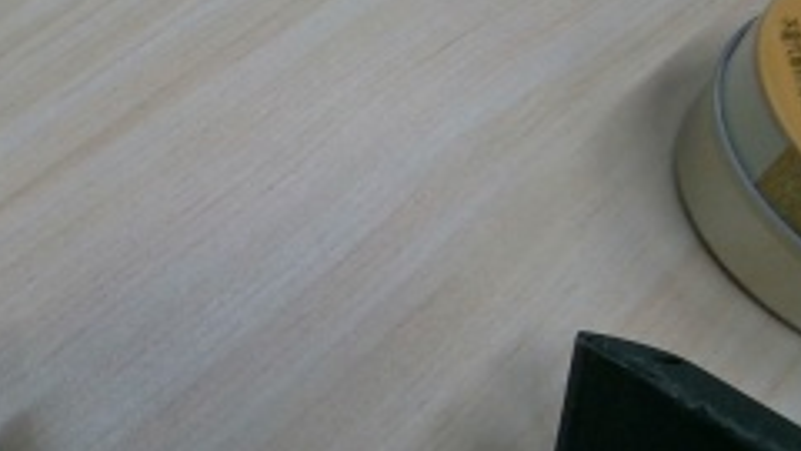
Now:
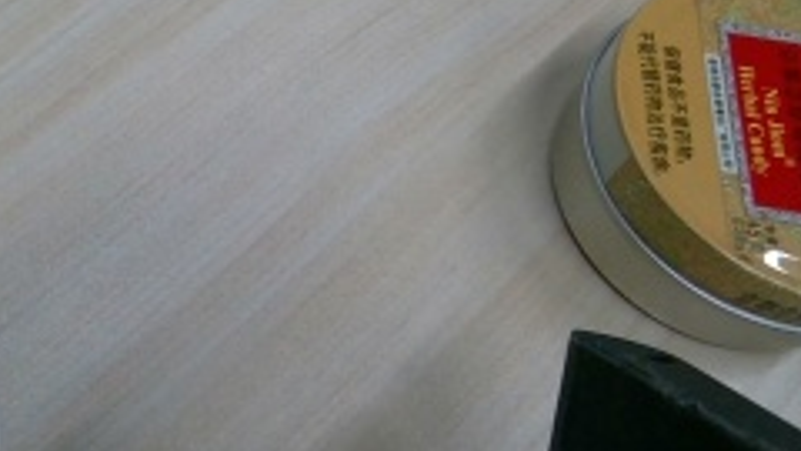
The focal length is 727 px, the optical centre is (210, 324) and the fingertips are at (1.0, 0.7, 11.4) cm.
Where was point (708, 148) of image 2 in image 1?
out of view
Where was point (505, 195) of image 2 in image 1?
[626, 208]
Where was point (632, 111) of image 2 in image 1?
[785, 100]
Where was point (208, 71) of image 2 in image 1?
[286, 86]
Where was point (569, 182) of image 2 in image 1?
[701, 192]
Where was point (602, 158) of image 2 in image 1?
[749, 156]
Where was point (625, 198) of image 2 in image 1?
[784, 197]
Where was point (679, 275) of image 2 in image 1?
out of view
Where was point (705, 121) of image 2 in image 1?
out of view
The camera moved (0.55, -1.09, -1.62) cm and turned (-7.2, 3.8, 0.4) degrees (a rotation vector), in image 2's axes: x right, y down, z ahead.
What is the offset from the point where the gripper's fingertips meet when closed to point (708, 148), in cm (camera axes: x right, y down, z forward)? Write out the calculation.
In image 1: out of view, so can't triangulate
Depth by eye: about 12.1 cm
Right of the camera = (x - centre x) * depth / focal length = (708 - 210) * 12.1 / 727 = 8.3 cm
Down from the camera = (y - centre y) * depth / focal length = (148 - 324) * 12.1 / 727 = -2.9 cm
From the fingertips = (right, down, depth) - fingertips = (8.3, -2.9, 12.1) - (1.0, 0.7, 11.4) = (7.3, -3.6, 0.7) cm
If I closed now, would that point be between the fingertips? no
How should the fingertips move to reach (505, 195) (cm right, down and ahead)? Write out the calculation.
In image 1: (626, 208)
Lens distortion: small
With the camera's turn undone = (626, 208) rotated by (7.2, -3.8, -0.4) degrees = (574, 115)
Shift in y = 115 - 195 = -80 px
Pixels from centre = 115 - 324 = -209 px
Depth = (focal length * move down - pixels from centre * move ahead) / shift = (727 * (-1.09) - (-209) * (-1.62)) / (-80) = (-792.43 - 338.58) / (-80) = -1131.01 / (-80) = 14.1 cm
Right of the camera = (x - centre x) * depth / focal length = (505 - 210) * 14.1 / 727 = 5.7 cm
Down from the camera = (y - centre y) * depth / focal length = (195 - 324) * 14.1 / 727 = -2.5 cm
From the fingertips = (right, down, depth) - fingertips = (5.7, -2.5, 14.1) - (1.0, 0.7, 11.4) = (4.7, -3.2, 2.7) cm
If I closed now, would that point be between the fingertips? no
